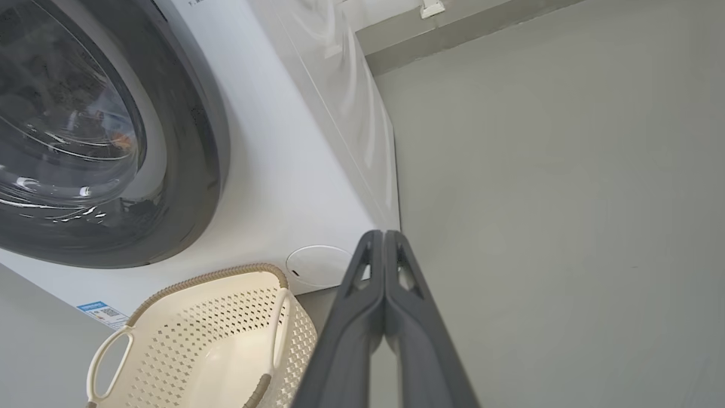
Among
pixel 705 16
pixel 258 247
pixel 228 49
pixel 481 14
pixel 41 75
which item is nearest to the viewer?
pixel 228 49

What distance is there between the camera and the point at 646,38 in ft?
2.23

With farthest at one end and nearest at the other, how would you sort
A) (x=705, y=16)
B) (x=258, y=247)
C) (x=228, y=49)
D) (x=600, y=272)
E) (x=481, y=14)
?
(x=481, y=14) → (x=705, y=16) → (x=258, y=247) → (x=600, y=272) → (x=228, y=49)

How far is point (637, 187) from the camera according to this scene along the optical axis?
48.1cm

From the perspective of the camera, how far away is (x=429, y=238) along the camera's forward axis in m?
0.57

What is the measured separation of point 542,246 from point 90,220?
56.3 cm

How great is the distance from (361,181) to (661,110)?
0.50 metres

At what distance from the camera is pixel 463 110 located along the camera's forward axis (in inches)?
30.01

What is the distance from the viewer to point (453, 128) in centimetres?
73.3

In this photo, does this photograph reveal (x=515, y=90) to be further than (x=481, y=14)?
No

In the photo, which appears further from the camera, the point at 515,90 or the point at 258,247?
the point at 515,90

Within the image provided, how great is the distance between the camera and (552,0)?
2.793ft

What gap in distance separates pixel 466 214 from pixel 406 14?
702 millimetres

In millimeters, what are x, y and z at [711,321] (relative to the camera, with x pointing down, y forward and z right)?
(117, 350, 344)

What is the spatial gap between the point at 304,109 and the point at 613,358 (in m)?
0.39

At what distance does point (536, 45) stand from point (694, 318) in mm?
675

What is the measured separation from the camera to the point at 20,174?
44.3 cm

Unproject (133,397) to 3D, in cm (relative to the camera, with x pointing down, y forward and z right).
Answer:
(26.1, 51.0, -30.7)

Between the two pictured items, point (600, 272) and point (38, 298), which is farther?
point (38, 298)

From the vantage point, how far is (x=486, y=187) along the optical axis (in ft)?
1.95

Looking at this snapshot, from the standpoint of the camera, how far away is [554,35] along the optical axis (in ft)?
2.69

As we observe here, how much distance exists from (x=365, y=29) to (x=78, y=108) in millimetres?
826

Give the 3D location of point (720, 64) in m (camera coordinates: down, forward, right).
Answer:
(-0.229, 0.558, 0.593)
